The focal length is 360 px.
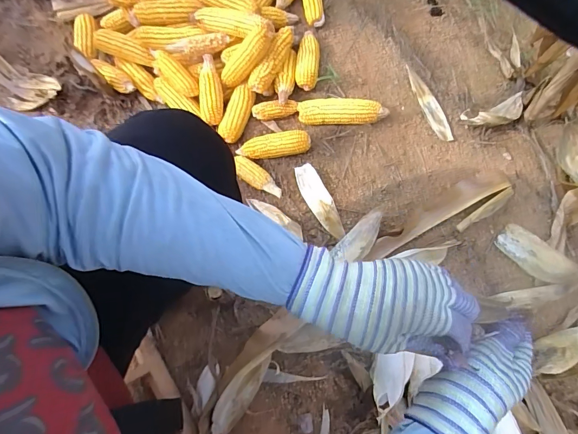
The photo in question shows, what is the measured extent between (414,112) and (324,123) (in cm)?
20.5

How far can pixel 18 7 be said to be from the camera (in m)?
0.93

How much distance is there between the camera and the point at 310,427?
64.6 cm

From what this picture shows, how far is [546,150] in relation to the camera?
0.76 m

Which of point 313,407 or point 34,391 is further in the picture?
point 313,407

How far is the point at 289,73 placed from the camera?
0.83 meters

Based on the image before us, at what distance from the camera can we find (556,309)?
0.61 meters

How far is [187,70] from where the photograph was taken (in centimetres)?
81.7

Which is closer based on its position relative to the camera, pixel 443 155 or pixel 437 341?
pixel 437 341

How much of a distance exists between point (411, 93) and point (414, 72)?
0.166 ft

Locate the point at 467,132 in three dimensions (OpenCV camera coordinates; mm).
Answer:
(394, -186, 763)

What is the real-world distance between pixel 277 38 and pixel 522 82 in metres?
0.58

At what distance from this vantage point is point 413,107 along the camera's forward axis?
79.7 cm

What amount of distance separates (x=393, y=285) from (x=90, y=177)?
0.752 feet

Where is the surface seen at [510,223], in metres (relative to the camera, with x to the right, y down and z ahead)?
(0.440, 0.014, 0.681)

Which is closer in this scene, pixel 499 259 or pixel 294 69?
pixel 499 259

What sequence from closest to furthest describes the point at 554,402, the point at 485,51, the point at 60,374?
1. the point at 60,374
2. the point at 554,402
3. the point at 485,51

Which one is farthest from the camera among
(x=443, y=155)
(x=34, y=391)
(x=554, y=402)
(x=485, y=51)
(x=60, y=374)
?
(x=485, y=51)

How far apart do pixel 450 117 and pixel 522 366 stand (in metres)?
0.62

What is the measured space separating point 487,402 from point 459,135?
0.63m

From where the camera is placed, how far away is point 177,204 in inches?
11.15

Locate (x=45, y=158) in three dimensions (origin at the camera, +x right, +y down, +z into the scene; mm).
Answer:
(-156, -38, 254)

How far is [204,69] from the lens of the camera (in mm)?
811
